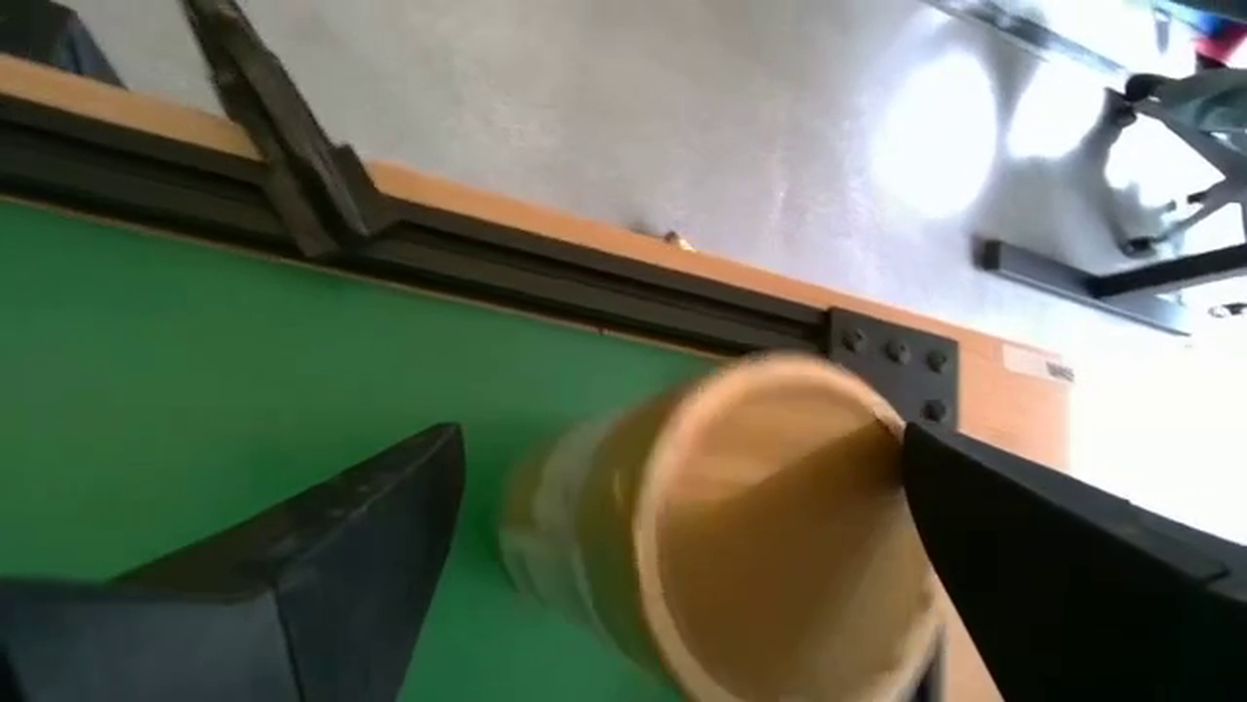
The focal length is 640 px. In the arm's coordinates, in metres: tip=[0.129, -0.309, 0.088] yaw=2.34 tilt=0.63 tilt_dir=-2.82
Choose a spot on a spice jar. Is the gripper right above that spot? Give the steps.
Spice jar: at (760, 527)
Going straight down, the gripper lands at: (682, 453)
Offset right in the image: about 0.009 m
Offset up in the image: about -0.012 m
Image right, in the arm's axes = (cos(yaw), sin(yaw)) = (cos(2.34), sin(2.34)) = (-0.696, 0.718)
Image up, in the arm's axes = (-sin(yaw), cos(yaw)) = (-0.718, -0.696)
Move = offset right * image right + offset up * image up = 0.009 * (-0.696, 0.718) + (-0.012) * (-0.718, -0.696) = (0.002, 0.015) m
Goal = tip + move = (0.129, -0.309) + (0.002, 0.015) = (0.131, -0.294) m
Length of the move = sqrt(0.002^2 + 0.015^2) = 0.015 m
Lined up (within 0.02 m)? 0.015 < 0.02, so yes
